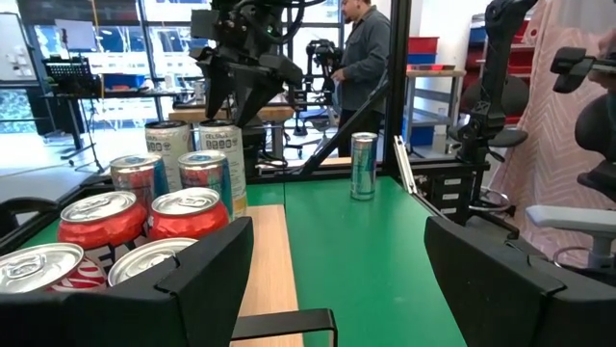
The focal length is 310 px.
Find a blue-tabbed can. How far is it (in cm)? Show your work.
Location: (364, 140)
Edge pixels: (363, 200), (364, 132)
Apparent size = √((364 − 363)² + (200 − 132)²) = 68 px
True size ≈ 14.7 cm
Depth = focal length × true size ÷ apparent size = 310 × 14.7 ÷ 68 = 67.0 cm
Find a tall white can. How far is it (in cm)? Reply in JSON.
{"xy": [218, 133], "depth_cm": 41.1}
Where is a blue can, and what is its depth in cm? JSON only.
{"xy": [204, 164], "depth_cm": 33.6}
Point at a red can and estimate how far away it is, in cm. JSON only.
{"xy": [189, 211], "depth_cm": 25.3}
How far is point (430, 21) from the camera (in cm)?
421.2
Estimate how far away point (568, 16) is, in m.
2.009
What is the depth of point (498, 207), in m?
2.625
